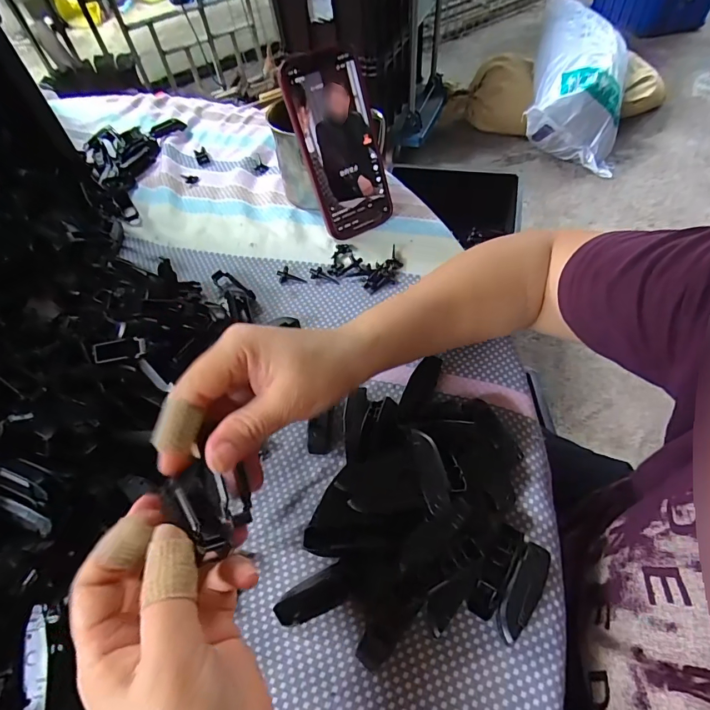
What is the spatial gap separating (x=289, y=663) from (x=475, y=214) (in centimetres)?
140.3

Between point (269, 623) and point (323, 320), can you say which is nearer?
point (269, 623)

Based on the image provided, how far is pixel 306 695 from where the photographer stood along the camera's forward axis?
23.2cm

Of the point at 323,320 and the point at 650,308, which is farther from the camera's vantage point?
the point at 323,320

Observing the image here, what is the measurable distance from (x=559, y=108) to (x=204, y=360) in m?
1.965

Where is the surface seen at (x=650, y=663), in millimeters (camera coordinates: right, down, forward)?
(165, 172, 235)

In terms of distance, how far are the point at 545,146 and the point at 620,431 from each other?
134.4 centimetres

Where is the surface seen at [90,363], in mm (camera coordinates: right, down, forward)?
(-194, 6, 309)

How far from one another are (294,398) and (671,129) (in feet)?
8.300

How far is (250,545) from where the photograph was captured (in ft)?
0.908

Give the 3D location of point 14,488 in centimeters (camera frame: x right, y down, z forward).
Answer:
(-19.9, 7.8, 24.5)

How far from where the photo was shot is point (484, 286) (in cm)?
30.8

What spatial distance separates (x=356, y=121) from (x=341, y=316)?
0.190 metres

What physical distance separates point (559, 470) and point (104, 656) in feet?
1.593

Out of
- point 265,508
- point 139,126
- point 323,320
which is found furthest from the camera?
point 139,126

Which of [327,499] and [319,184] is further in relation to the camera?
[319,184]

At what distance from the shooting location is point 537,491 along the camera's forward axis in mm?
285

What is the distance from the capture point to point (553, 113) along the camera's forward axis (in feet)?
5.472

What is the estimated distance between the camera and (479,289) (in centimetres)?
30.6

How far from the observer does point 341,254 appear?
0.430 metres

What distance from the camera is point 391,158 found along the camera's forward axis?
1.856 meters

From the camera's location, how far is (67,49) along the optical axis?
2049mm

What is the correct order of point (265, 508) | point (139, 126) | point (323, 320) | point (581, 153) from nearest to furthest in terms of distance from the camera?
point (265, 508), point (323, 320), point (139, 126), point (581, 153)
